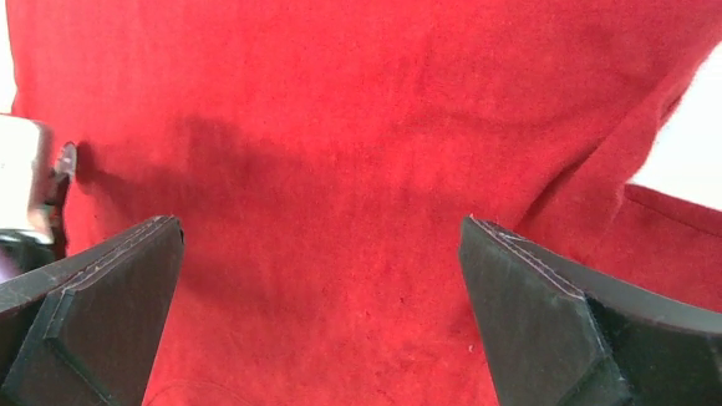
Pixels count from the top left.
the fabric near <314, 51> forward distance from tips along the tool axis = 12.3cm
